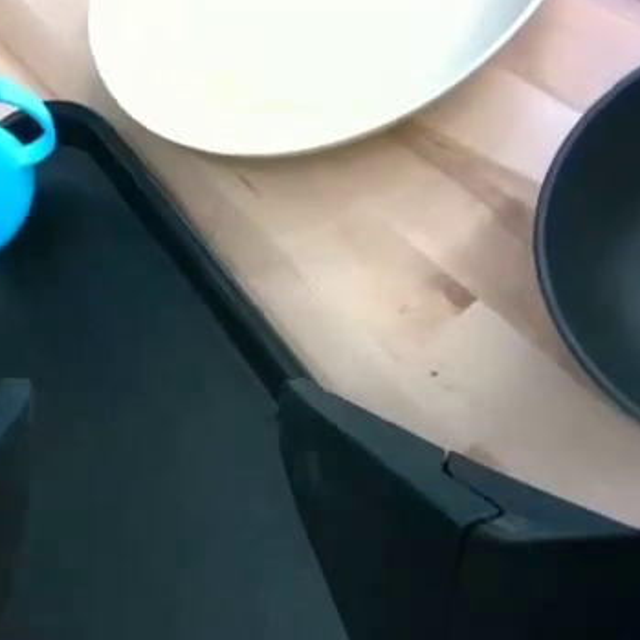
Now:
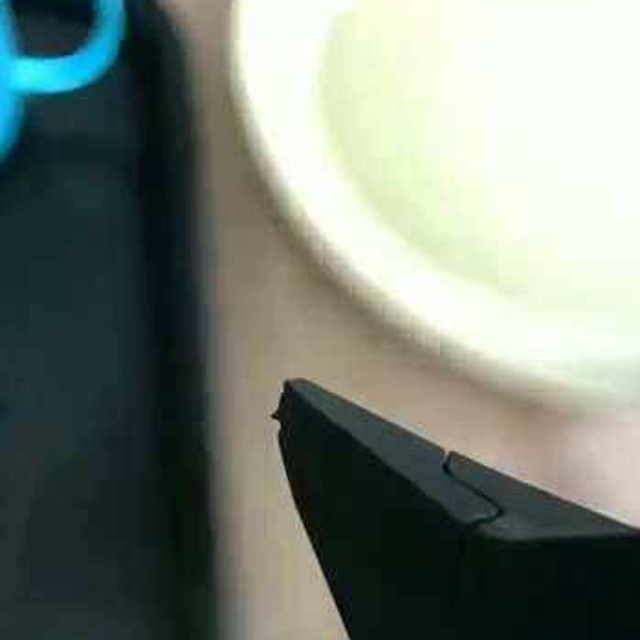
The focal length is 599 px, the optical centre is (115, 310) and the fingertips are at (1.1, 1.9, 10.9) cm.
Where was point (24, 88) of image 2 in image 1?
[26, 163]
